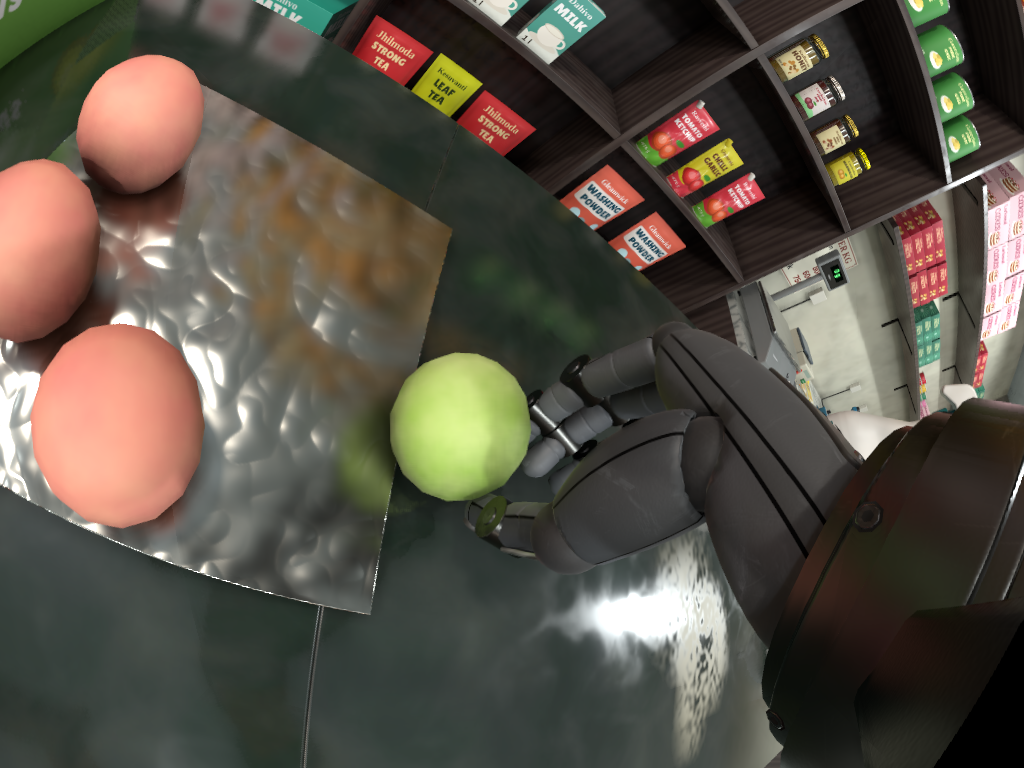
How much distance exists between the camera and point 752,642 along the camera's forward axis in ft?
0.99

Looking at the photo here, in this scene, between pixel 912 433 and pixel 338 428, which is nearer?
pixel 912 433

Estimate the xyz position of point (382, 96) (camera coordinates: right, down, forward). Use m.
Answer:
(-0.074, -0.163, 0.207)

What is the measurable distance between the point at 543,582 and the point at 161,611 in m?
0.15

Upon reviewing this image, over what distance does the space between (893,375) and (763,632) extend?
10.333 feet

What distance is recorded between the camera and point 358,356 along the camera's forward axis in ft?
0.49

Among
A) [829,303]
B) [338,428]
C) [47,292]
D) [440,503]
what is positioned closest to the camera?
[47,292]

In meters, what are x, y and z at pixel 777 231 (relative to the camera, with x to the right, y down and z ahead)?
(0.875, -0.502, 1.218)

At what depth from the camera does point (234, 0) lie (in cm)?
15.0

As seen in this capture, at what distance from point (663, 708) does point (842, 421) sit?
1.210 feet

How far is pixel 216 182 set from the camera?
0.413ft

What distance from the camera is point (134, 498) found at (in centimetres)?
6.4

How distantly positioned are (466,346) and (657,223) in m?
1.18

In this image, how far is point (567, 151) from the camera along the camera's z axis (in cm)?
108.9

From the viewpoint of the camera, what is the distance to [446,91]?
0.88m

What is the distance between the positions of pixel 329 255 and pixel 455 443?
9.0 centimetres

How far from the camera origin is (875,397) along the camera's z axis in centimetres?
233.9

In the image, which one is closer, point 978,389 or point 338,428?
point 338,428

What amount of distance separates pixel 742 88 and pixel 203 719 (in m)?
1.50

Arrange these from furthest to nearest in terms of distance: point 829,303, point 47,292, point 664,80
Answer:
point 829,303 > point 664,80 > point 47,292

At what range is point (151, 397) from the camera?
0.07 metres

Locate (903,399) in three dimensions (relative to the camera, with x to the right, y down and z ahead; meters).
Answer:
(2.826, 0.112, 2.314)
